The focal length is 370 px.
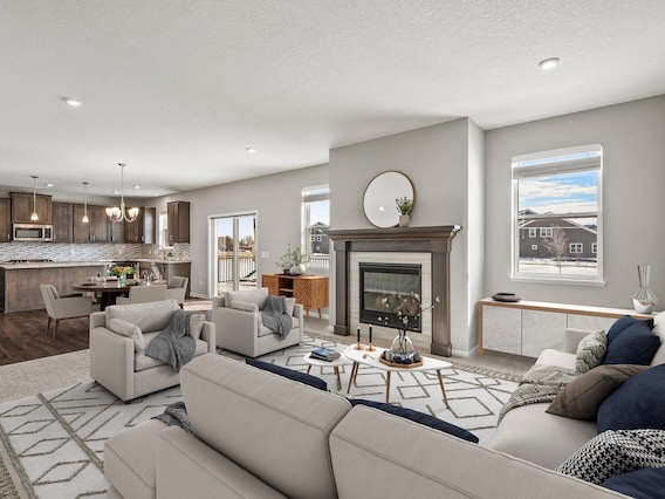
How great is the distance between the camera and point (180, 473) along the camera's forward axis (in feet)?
3.86

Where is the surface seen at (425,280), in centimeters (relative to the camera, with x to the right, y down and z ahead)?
(116, 39, 465)

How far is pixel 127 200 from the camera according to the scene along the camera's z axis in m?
10.7

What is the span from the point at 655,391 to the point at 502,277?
3337mm

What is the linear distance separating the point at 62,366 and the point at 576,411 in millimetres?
4560

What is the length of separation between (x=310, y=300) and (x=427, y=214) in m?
2.48

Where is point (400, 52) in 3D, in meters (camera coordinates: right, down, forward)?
(0.52, -1.50, 2.83)

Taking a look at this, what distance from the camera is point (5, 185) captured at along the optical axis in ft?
27.8

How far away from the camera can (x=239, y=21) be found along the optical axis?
241 centimetres

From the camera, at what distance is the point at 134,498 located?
1409 mm

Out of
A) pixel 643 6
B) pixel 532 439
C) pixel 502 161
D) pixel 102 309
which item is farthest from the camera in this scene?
pixel 102 309

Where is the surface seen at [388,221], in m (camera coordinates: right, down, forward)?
(0.74, -0.37, 4.98)

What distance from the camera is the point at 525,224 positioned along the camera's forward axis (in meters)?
4.59

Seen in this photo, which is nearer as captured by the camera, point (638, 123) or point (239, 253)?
point (638, 123)

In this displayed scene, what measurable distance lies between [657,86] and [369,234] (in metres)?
3.19

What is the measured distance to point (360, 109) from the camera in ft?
13.1

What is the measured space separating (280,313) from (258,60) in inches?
111

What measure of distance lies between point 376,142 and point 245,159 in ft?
7.68

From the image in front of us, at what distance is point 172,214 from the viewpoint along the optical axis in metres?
9.33

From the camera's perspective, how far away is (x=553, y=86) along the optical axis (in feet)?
11.4

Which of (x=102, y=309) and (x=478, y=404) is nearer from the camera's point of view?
(x=478, y=404)

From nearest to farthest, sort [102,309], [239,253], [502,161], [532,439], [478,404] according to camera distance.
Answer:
[532,439], [478,404], [502,161], [102,309], [239,253]

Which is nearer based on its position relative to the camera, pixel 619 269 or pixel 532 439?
pixel 532 439
